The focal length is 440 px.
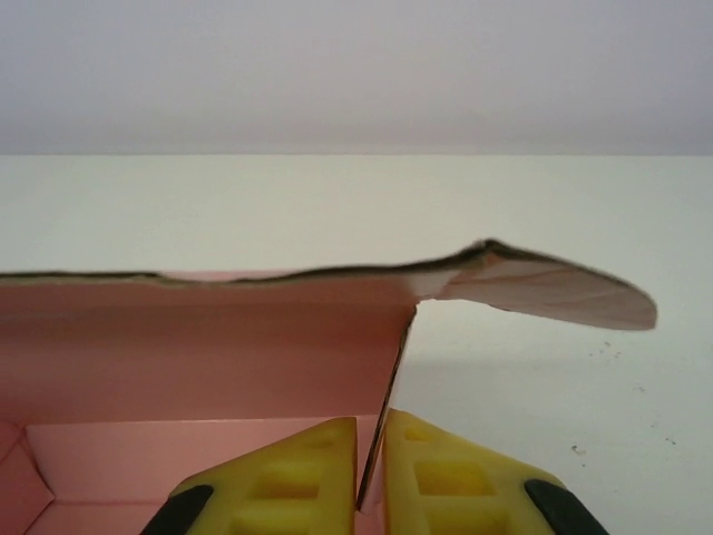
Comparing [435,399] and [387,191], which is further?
[387,191]

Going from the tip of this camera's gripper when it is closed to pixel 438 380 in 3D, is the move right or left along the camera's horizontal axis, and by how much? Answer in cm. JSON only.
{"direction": "right", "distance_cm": 4.0}

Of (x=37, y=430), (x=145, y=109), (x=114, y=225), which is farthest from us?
(x=145, y=109)

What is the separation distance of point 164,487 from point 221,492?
128mm

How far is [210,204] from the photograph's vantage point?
15.15 inches

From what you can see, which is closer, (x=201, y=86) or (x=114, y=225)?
(x=114, y=225)

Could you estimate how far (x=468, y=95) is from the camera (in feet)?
1.43

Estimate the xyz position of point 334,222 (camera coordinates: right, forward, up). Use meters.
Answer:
(-0.020, 0.354, 0.036)

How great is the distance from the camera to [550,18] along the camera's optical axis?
0.39 meters

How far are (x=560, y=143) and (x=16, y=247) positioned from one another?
50.4cm

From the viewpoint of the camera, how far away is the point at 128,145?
51.9cm

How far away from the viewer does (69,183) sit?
43.1cm

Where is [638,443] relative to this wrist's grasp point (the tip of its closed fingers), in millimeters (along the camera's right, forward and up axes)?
(123, 98, -42)

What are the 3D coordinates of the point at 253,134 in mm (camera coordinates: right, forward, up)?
(-121, 496, 152)

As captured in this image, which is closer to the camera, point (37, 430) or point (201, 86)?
point (37, 430)

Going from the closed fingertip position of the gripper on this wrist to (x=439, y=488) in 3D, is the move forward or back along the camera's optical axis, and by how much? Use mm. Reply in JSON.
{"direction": "back", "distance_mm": 21}

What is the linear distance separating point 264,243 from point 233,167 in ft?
0.52

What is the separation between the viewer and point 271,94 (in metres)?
0.47

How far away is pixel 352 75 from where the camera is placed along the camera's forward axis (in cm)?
44.2

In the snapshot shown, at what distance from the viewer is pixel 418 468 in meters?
0.07

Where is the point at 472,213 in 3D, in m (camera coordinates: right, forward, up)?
(0.094, 0.359, 0.045)

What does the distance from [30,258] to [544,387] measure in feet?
1.19

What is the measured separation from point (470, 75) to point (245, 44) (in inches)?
9.02

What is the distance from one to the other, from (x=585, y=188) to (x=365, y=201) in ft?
0.65

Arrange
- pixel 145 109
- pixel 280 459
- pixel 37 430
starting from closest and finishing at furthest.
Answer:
1. pixel 280 459
2. pixel 37 430
3. pixel 145 109

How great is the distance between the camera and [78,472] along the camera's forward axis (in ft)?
0.54

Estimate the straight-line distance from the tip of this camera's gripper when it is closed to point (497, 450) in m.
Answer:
0.12
